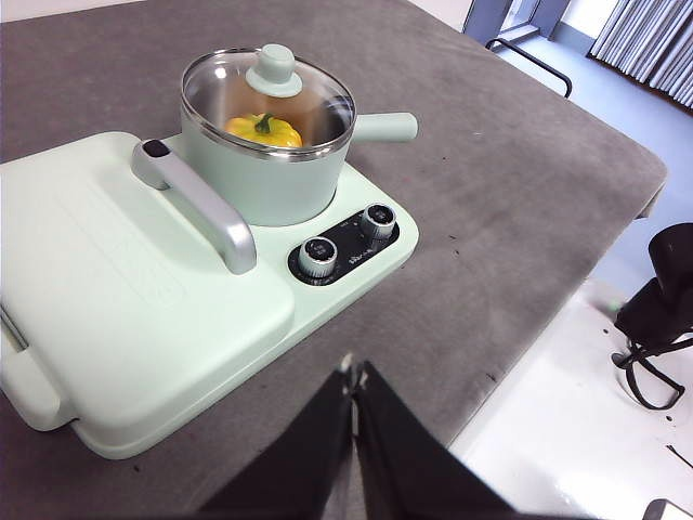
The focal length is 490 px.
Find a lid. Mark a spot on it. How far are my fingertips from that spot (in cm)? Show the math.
Where the fingertips would meet: pixel (358, 378), depth ≈ 12.3 cm
Lid: pixel (230, 83), depth ≈ 44.7 cm
Forward = object depth - fingertip depth = 44.7 - 12.3 = 32.4 cm
Right of the fingertips ≈ -11.4 cm
Down from the fingertips ≈ -18.9 cm
Distance = sqrt(forward^2 + right^2 + down^2) = sqrt(32.4^2 + (-11.4)^2 + (-18.9)^2) = 39.2 cm
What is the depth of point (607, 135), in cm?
86.4
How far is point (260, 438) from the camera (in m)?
0.390
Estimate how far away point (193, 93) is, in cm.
42.4
